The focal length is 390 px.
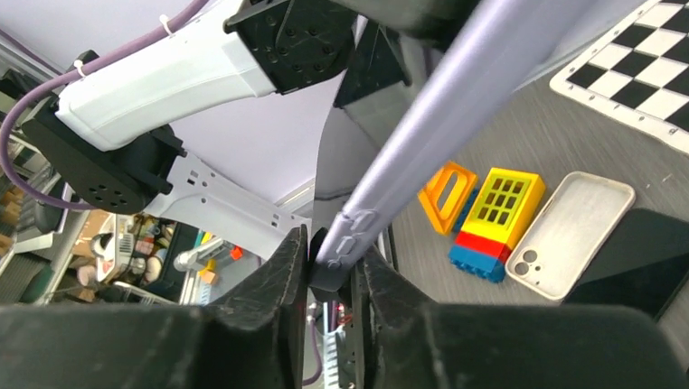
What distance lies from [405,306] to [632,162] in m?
0.486

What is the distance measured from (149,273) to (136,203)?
2.464 metres

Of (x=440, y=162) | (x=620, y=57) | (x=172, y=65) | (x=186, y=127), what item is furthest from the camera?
(x=186, y=127)

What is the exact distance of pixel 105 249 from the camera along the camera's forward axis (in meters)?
2.577

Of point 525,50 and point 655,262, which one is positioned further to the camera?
point 655,262

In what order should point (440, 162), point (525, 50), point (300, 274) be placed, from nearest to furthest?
point (525, 50) → point (440, 162) → point (300, 274)

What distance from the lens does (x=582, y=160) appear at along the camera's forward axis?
19.03 inches

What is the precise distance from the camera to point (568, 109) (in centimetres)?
53.2

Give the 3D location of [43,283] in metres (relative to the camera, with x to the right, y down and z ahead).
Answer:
(-2.336, 0.695, 2.975)

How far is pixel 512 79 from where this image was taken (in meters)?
0.054

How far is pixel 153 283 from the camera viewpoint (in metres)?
2.481

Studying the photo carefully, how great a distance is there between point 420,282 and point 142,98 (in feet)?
1.359

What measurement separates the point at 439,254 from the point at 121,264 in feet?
8.176

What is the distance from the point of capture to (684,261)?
36.2 cm

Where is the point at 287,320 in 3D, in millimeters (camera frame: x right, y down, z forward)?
(-10, 21, 66)

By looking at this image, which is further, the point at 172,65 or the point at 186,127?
the point at 186,127

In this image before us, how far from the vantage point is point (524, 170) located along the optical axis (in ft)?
1.731

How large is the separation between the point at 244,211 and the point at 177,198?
7.5 cm

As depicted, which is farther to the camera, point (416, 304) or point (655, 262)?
point (655, 262)

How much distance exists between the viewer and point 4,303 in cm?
288.6

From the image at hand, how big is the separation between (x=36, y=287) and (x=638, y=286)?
3.800 m

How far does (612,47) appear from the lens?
53.7 cm

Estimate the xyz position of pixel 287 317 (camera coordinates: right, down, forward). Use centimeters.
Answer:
(-1.0, 2.1, 6.8)
